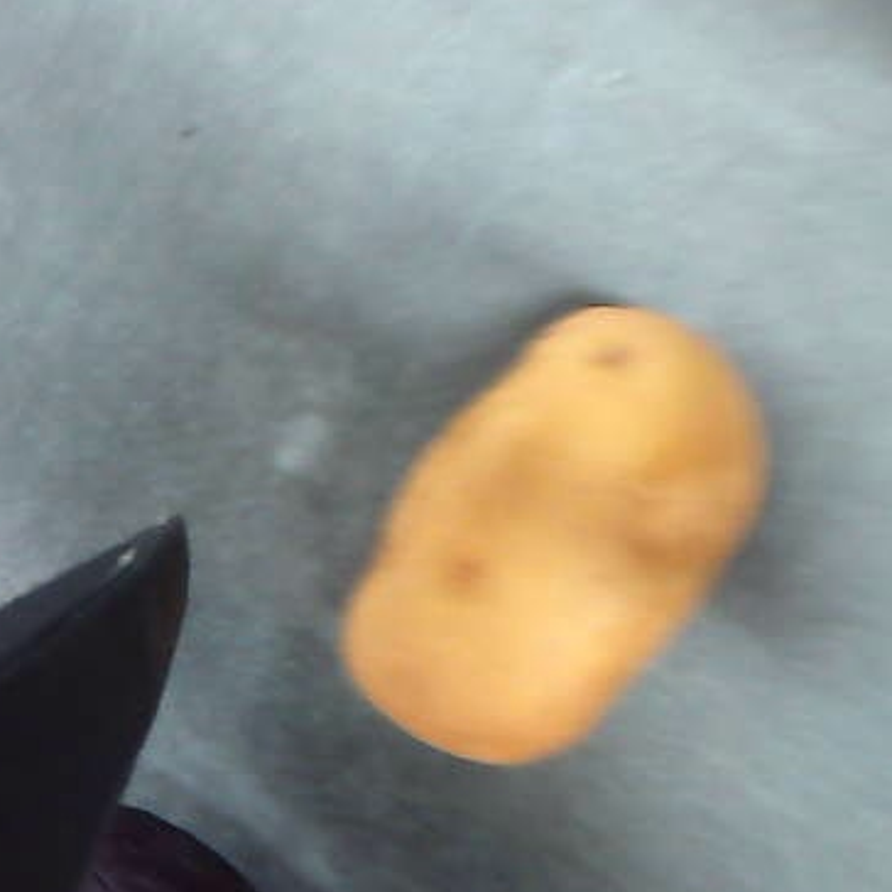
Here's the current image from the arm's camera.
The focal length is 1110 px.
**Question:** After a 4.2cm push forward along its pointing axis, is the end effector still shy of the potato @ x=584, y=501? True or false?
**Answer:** true

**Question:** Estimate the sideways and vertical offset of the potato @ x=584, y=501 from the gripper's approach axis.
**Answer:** 0.3cm right and 3.0cm down

